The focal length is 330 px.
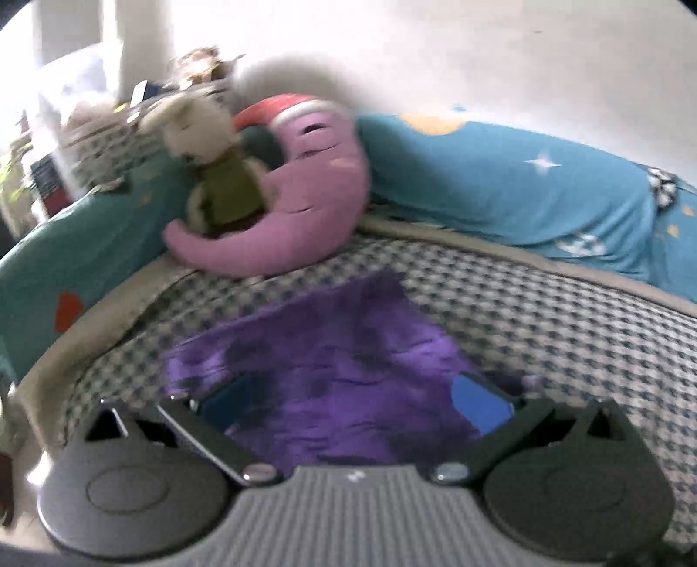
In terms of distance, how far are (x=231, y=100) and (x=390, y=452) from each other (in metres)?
0.659

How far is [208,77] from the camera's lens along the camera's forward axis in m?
0.479

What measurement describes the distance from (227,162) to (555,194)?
48.0 cm

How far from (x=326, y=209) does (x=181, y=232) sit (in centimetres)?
21.5

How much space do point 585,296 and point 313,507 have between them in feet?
1.401

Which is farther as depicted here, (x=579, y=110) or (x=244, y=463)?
(x=579, y=110)

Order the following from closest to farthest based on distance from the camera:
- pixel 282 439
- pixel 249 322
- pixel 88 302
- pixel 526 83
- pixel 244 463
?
pixel 244 463 < pixel 282 439 < pixel 249 322 < pixel 88 302 < pixel 526 83

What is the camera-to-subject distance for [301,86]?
0.572m

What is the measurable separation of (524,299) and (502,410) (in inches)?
11.85

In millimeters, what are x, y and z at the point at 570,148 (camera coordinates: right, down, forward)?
(309, -219, 355)

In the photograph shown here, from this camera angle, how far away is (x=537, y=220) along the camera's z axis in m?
0.402

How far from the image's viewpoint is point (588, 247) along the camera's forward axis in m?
0.372

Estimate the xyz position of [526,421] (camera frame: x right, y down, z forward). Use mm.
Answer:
(47, 33, 77)

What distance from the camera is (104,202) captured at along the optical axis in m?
0.336

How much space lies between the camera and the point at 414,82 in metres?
0.471

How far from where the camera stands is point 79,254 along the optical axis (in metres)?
0.316

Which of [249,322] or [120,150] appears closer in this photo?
[249,322]

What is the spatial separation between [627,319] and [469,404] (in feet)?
1.144

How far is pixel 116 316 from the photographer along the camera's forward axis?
1.034 ft

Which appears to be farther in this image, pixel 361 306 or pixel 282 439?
pixel 361 306

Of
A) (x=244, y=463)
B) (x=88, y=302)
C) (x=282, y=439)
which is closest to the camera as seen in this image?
(x=244, y=463)

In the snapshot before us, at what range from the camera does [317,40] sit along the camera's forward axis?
49.3cm

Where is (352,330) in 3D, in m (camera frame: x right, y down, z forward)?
(-0.003, 0.026, 0.282)
